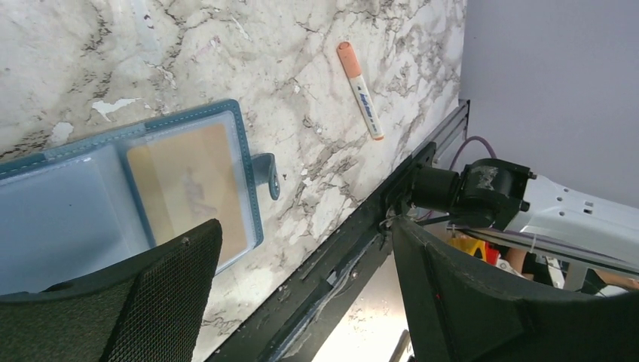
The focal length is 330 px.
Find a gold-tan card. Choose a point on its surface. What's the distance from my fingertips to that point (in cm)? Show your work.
Where the fingertips would meet: at (306, 226), depth ≈ 14.9 cm
Gold-tan card: at (180, 165), depth ≈ 17.1 cm
Ahead = object depth − fingertip depth = 17.1 − 14.9 = 2.2 cm
Right of the fingertips ≈ -6.7 cm
Down from the fingertips ≈ -2.9 cm
Total distance = √(ahead² + right² + down²) = √(2.2² + (-6.7)² + (-2.9)²) = 7.6 cm
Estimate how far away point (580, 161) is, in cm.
61.7
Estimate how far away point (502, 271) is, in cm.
8.7
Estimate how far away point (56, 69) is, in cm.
12.5
